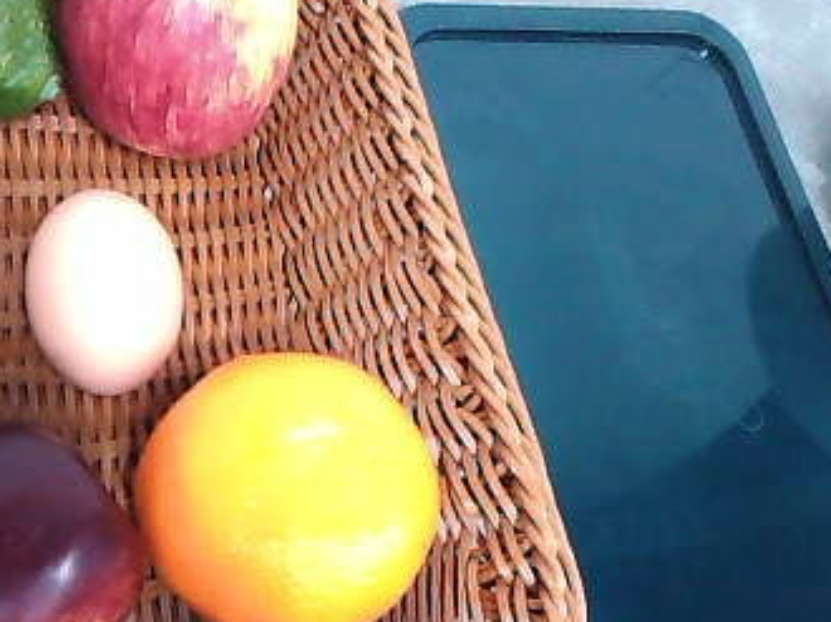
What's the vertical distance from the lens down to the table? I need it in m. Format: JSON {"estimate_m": 0.316}
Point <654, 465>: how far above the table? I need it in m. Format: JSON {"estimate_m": 0.000}
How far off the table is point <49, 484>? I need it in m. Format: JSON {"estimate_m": 0.071}
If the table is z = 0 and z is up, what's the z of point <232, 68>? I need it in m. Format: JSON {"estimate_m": 0.065}
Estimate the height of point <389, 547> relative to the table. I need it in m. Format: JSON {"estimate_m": 0.069}
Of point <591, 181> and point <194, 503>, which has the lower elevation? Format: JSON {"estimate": "point <591, 181>"}
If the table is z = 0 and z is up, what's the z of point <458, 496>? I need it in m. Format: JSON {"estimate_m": 0.050}
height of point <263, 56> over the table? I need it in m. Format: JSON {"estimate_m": 0.066}
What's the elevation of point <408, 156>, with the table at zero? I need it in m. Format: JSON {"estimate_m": 0.063}
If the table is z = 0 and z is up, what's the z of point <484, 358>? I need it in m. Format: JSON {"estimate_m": 0.066}
